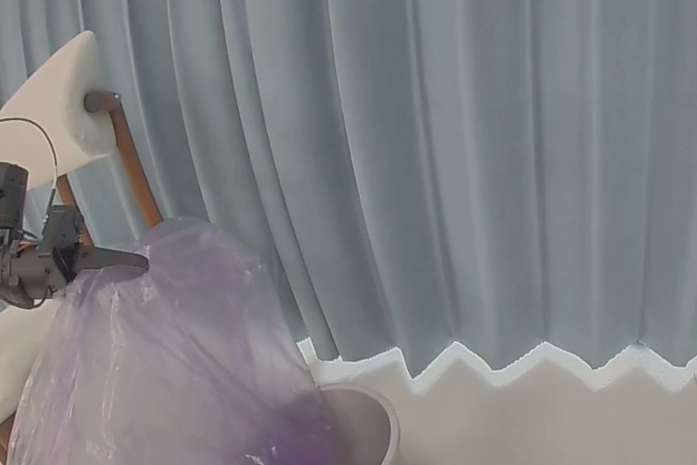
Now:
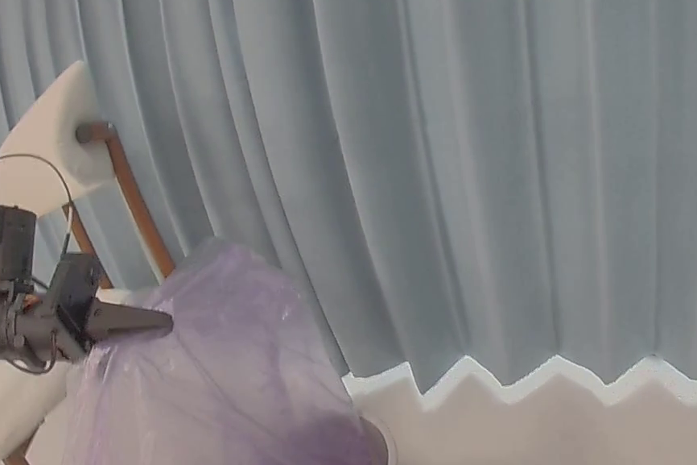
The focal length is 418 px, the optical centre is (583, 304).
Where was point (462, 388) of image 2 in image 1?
[451, 372]
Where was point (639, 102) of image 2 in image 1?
[635, 101]
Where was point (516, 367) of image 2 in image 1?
[505, 353]
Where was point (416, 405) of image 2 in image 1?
[406, 388]
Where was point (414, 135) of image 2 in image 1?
[415, 123]
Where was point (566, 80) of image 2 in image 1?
[567, 76]
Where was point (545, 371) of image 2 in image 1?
[533, 357]
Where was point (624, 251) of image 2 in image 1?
[615, 241]
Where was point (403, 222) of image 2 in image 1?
[402, 207]
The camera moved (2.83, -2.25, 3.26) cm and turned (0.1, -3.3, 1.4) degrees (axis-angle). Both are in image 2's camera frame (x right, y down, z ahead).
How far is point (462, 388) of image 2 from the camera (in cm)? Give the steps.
Same point in image 1: (451, 372)
Lens distortion: small
Without the rotation = (451, 372) rotated by (-0.1, 3.3, -1.4) degrees = (479, 375)
Disparity in x = 479 - 462 = 17 px
Pixels from centre = 479 - 583 = -104 px
Depth = (focal length * move right - pixels from centre * move ahead) / disparity = (418 * 2.83 - (-104) * 3.26) / 17 = (1182.94 - (-339.04)) / 17 = 1521.98 / 17 = 89.5 cm
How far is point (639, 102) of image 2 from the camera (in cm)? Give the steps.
Same point in image 1: (635, 101)
Lens distortion: too large to triangulate
Depth by eye ≈ 61.7 cm
